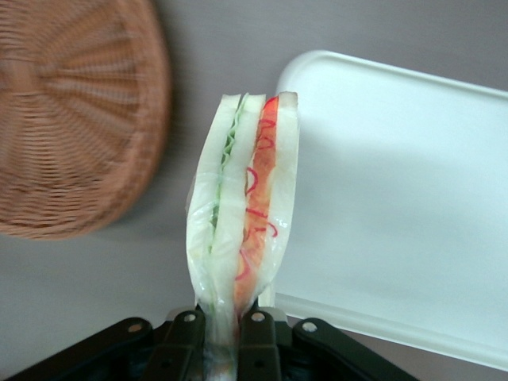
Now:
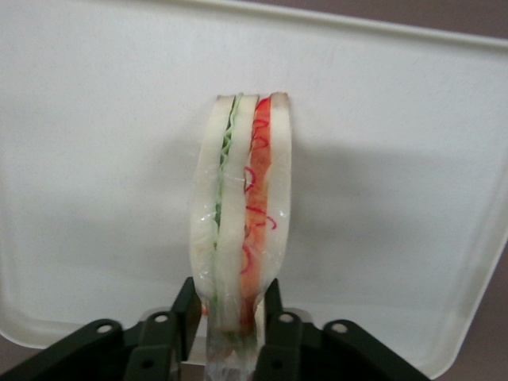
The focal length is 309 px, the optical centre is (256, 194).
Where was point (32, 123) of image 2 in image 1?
[317, 152]
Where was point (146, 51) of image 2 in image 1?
[419, 115]
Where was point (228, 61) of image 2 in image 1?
[477, 128]
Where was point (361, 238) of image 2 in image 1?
out of view
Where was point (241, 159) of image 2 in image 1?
moved
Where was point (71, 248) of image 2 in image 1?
[310, 241]
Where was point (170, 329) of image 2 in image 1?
on the gripper
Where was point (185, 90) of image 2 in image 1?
[438, 143]
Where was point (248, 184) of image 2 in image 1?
moved
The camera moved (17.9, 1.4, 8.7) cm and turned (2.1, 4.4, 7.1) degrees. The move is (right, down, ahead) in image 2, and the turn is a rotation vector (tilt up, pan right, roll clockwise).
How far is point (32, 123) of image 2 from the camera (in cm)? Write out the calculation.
Same point in image 1: (317, 152)
Lens distortion: small
Corrected for the turn = (317, 152) rotated by (-2.1, -4.4, -7.1) degrees = (288, 158)
Disparity in x = 288 - 32 = 256 px
Pixels from centre = 288 - 256 = 32 px
Depth = (focal length · move right - pixels from centre · move ahead) / disparity = (309 · 17.9 - 32 · 8.7) / 256 = (5531.1 - 278.4) / 256 = 5252.7 / 256 = 20.5 cm
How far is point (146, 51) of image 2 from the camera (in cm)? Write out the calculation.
Same point in image 1: (419, 115)
Lens distortion: small
Corrected for the turn = (419, 115) rotated by (-2.1, -4.4, -7.1) degrees = (379, 112)
Disparity in x = 379 - 146 = 233 px
Pixels from centre = 379 - 256 = 123 px
Depth = (focal length · move right - pixels from centre · move ahead) / disparity = (309 · 17.9 - 123 · 8.7) / 233 = (5531.1 - 1070.1) / 233 = 4461 / 233 = 19.1 cm
